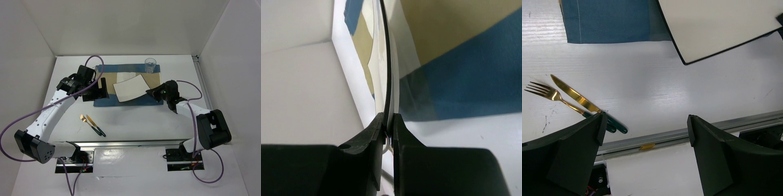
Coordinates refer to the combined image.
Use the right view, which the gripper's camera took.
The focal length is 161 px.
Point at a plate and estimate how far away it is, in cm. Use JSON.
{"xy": [717, 24], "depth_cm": 25.5}
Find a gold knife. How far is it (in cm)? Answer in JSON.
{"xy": [575, 98], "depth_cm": 32.2}
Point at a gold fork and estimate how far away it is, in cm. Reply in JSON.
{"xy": [546, 93], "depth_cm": 30.1}
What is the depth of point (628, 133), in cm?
39.0
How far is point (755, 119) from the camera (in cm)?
51.2
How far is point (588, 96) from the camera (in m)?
0.330
